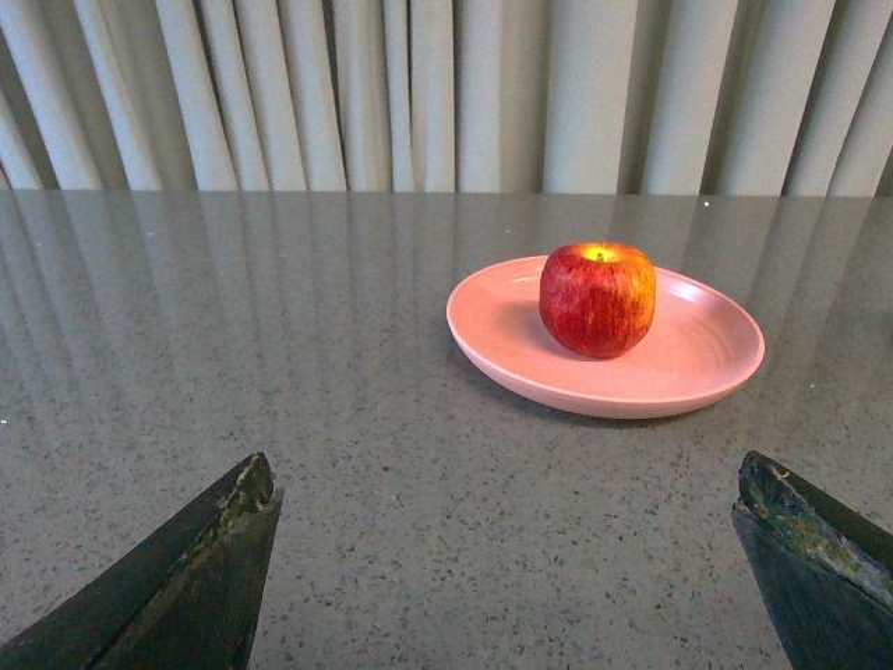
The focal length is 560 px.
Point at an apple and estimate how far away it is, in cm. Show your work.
Location: (596, 285)
Edges: (539, 300), (655, 300)
Apparent size = 655 − 539 = 116 px
Real size ≈ 6.7 cm
Distance from the camera = focal length × real size / apparent size = 560 × 6.7 / 116 = 32.3 cm
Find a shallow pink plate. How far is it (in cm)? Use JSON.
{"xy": [702, 348], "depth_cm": 35.4}
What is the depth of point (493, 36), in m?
0.625
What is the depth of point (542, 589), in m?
0.212
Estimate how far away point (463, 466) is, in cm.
27.2
